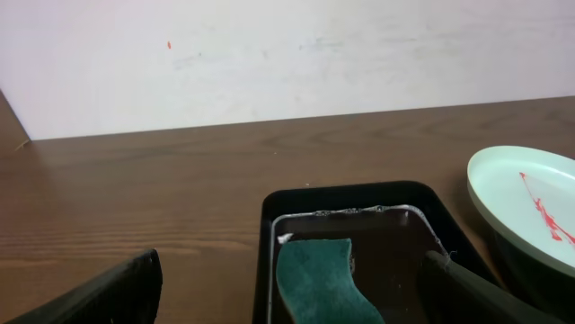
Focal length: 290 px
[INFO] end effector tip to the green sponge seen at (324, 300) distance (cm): 16.3
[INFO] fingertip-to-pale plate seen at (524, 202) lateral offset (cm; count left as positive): -24.7
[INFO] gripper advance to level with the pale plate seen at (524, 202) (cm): 18.4
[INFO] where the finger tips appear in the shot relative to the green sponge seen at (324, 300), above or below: above
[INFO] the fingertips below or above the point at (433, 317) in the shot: above
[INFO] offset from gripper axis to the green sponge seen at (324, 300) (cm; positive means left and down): -2.9, 13.1
